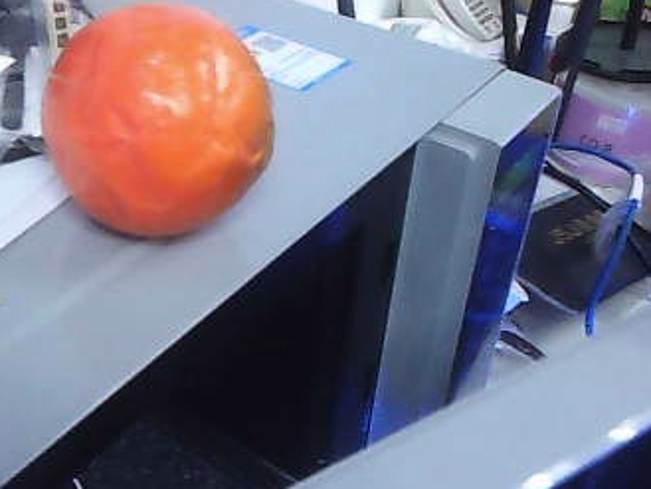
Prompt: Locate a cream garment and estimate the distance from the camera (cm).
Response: I don't see any cream garment in this image.

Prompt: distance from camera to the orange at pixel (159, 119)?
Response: 26.3 cm

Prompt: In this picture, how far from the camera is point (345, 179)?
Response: 35.4 cm

